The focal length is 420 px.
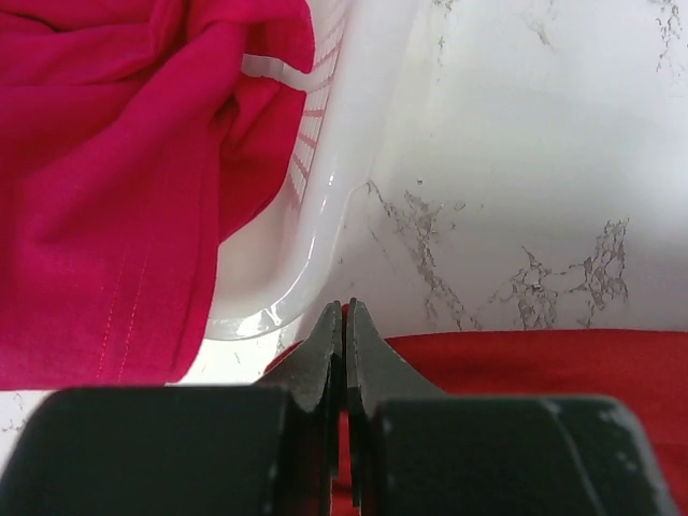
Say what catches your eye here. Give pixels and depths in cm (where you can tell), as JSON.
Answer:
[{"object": "pink t-shirt", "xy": [118, 183], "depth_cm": 14.0}, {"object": "white mesh basket", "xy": [323, 215]}]

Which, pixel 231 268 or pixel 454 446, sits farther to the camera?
pixel 231 268

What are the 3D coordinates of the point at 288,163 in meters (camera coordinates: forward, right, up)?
(0.214, -0.031, 0.049)

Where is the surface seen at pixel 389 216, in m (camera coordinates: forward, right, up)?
(0.233, 0.022, 0.024)

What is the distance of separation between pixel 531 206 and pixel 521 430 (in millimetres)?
217

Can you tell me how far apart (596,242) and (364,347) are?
18.8 cm

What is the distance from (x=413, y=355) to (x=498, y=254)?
0.074 meters

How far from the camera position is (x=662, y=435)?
9.11 inches

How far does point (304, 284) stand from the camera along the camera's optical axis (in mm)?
135

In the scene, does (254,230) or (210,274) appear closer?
(210,274)

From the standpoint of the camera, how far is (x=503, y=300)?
242 mm

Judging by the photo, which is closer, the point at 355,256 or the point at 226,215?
the point at 226,215

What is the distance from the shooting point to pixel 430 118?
0.716ft

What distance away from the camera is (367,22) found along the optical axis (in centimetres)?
11.9

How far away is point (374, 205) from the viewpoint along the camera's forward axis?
23.2cm

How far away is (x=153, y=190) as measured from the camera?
14.5 cm

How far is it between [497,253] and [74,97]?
0.207 metres

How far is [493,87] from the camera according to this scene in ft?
0.697
